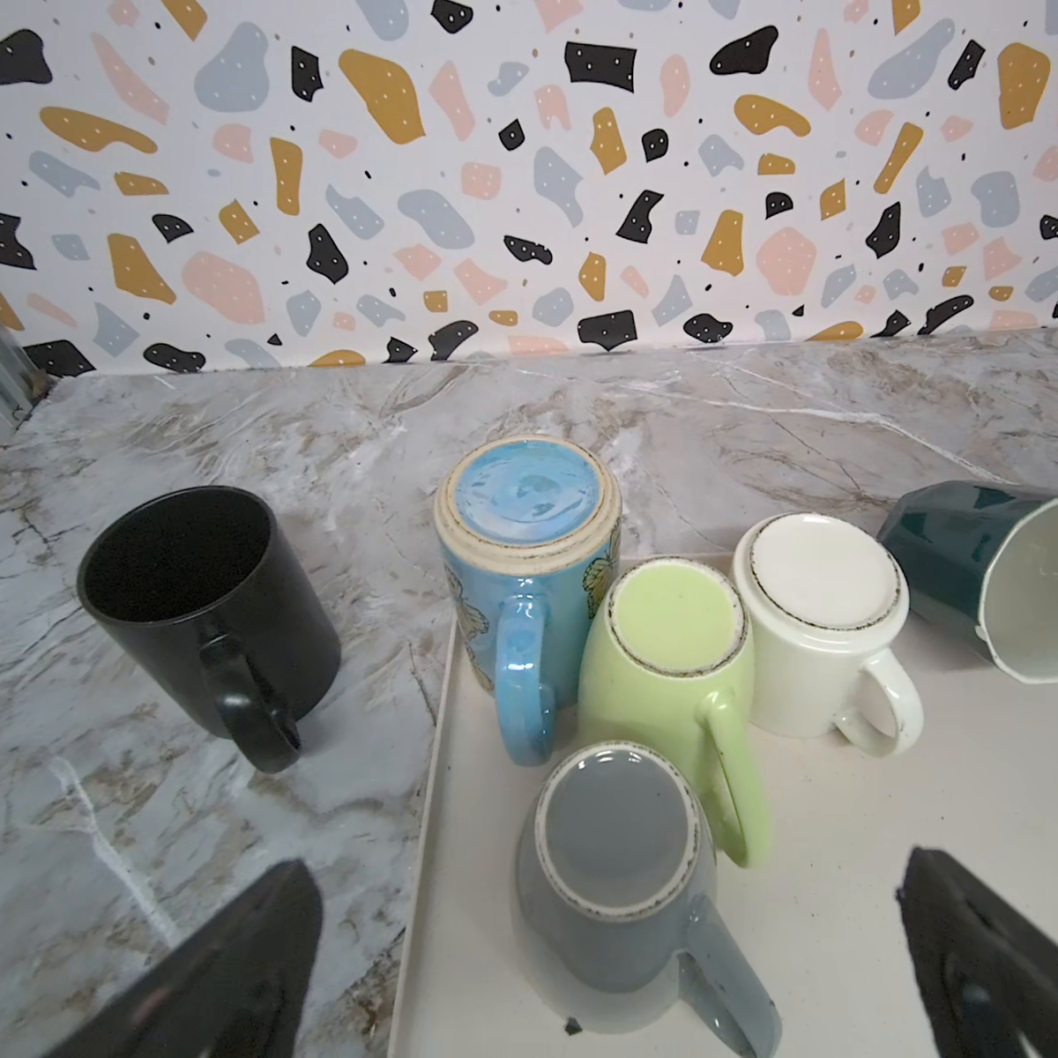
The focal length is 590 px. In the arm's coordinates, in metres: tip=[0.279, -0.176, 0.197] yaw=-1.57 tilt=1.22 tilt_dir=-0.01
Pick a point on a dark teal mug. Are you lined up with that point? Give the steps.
Dark teal mug: at (985, 545)
Going straight down, the gripper lands at: (597, 1029)
Offset right in the image ≈ 0.181 m
Offset up in the image ≈ 0.167 m
Image right, in the arm's axes = (cos(yaw), sin(yaw)) = (cos(-1.57), sin(-1.57)) = (0.001, -1.000)
Image up, in the arm's axes = (-sin(yaw), cos(yaw)) = (1.000, 0.001)
Move = offset right * image right + offset up * image up = 0.181 * (0.001, -1.000) + 0.167 * (1.000, 0.001) = (0.167, -0.181) m
Target = tip + move = (0.279, -0.176) + (0.167, -0.181) = (0.446, -0.357) m
Distance to move = sqrt(0.167^2 + (-0.181)^2) = 0.246 m
Lined up (within 0.02 m)? 0.246 >= 0.02, so no
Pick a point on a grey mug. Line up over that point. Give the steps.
Grey mug: at (626, 945)
Going straight down, the gripper lands at: (597, 1029)
Offset right in the image ≈ 0.008 m
Offset up in the image ≈ 0.013 m
Image right, in the arm's axes = (cos(yaw), sin(yaw)) = (cos(-1.57), sin(-1.57)) = (0.001, -1.000)
Image up, in the arm's axes = (-sin(yaw), cos(yaw)) = (1.000, 0.001)
Move = offset right * image right + offset up * image up = 0.008 * (0.001, -1.000) + 0.013 * (1.000, 0.001) = (0.013, -0.008) m
Target = tip + move = (0.279, -0.176) + (0.013, -0.008) = (0.292, -0.184) m
Distance to move = sqrt(0.013^2 + (-0.008)^2) = 0.015 m
Lined up already (within 0.02 m)? 0.015 < 0.02, so yes
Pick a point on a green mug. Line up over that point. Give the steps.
Green mug: at (666, 659)
Going straight down, the gripper lands at: (597, 1029)
Offset right in the image ≈ 0.023 m
Offset up in the image ≈ 0.096 m
Image right, in the arm's axes = (cos(yaw), sin(yaw)) = (cos(-1.57), sin(-1.57)) = (0.001, -1.000)
Image up, in the arm's axes = (-sin(yaw), cos(yaw)) = (1.000, 0.001)
Move = offset right * image right + offset up * image up = 0.023 * (0.001, -1.000) + 0.096 * (1.000, 0.001) = (0.096, -0.023) m
Target = tip + move = (0.279, -0.176) + (0.096, -0.023) = (0.375, -0.199) m
Distance to move = sqrt(0.096^2 + (-0.023)^2) = 0.099 m
Lined up already (within 0.02 m)? 0.099 >= 0.02, so no
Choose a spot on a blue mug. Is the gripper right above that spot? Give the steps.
Blue mug: at (526, 501)
Going straight down, the gripper lands at: (597, 1029)
Offset right in the image ≈ -0.035 m
Offset up in the image ≈ 0.162 m
Image right, in the arm's axes = (cos(yaw), sin(yaw)) = (cos(-1.57), sin(-1.57)) = (0.001, -1.000)
Image up, in the arm's axes = (-sin(yaw), cos(yaw)) = (1.000, 0.001)
Move = offset right * image right + offset up * image up = -0.035 * (0.001, -1.000) + 0.162 * (1.000, 0.001) = (0.162, 0.035) m
Target = tip + move = (0.279, -0.176) + (0.162, 0.035) = (0.441, -0.141) m
Distance to move = sqrt(0.162^2 + 0.035^2) = 0.166 m
Lined up (within 0.02 m)? 0.166 >= 0.02, so no
